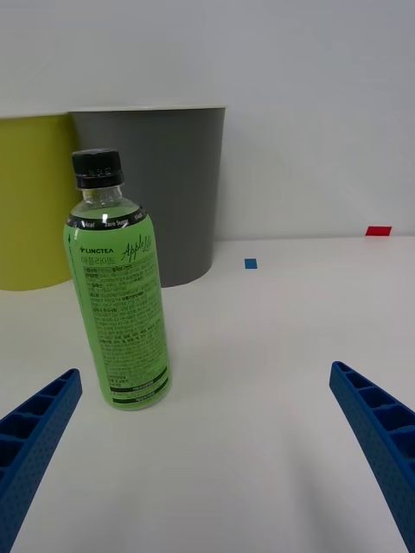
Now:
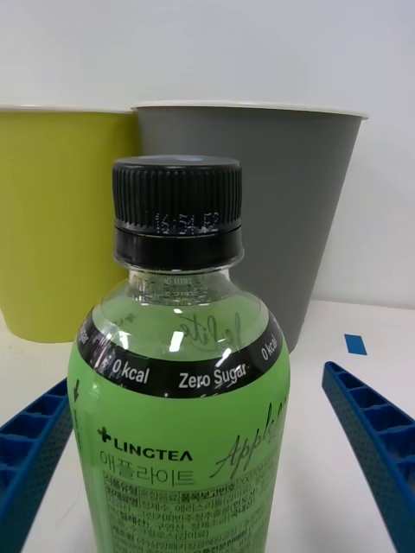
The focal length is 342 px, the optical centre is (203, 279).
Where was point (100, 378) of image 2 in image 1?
[77, 228]
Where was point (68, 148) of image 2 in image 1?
[25, 143]
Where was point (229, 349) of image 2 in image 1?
[121, 214]
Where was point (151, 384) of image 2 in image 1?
[95, 227]
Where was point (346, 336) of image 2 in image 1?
[245, 260]
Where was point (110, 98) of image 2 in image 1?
[45, 98]
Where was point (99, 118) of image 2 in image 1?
[45, 120]
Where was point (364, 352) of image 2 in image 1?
[255, 267]
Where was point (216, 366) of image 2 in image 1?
[117, 219]
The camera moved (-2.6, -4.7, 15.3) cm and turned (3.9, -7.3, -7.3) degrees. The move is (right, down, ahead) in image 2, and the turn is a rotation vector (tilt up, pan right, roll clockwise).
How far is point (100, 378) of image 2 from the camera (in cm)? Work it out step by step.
In image 1: (77, 228)
Lens distortion: small
Corrected for the turn = (77, 228) rotated by (-3.9, 7.3, 7.3) degrees = (131, 241)
Parallax in y = 241 - 378 = -137 px
Pixels from centre = 241 - 279 = -38 px
Depth = (focal length * move down - pixels from centre * move ahead) / parallax = (342 * (-4.7) - (-38) * 15.3) / (-137) = (-1607.4 - (-581.4)) / (-137) = -1026 / (-137) = 7.5 cm
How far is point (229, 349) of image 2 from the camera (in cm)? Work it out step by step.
In image 1: (121, 214)
Lens distortion: small
Corrected for the turn = (121, 214) rotated by (-3.9, 7.3, 7.3) degrees = (174, 232)
Parallax in y = 232 - 349 = -117 px
Pixels from centre = 232 - 279 = -47 px
Depth = (focal length * move down - pixels from centre * move ahead) / parallax = (342 * (-4.7) - (-47) * 15.3) / (-117) = (-1607.4 - (-719.1)) / (-117) = -888.3 / (-117) = 7.6 cm
